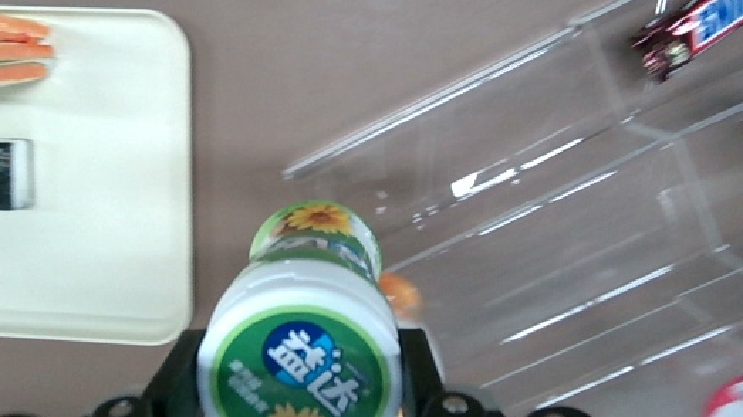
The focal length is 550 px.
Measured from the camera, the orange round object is 0.326m away.
